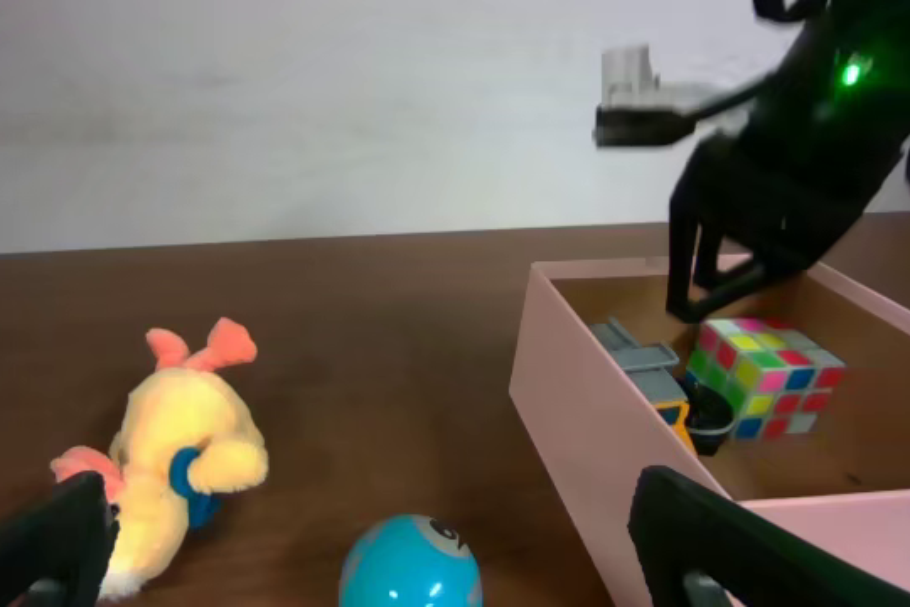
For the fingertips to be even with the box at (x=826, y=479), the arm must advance 174mm.
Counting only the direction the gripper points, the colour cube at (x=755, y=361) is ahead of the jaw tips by 210mm.
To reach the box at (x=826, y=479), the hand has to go right.
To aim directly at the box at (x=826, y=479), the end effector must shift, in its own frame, down.
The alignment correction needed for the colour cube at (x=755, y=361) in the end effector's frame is 228mm right and 103mm down.
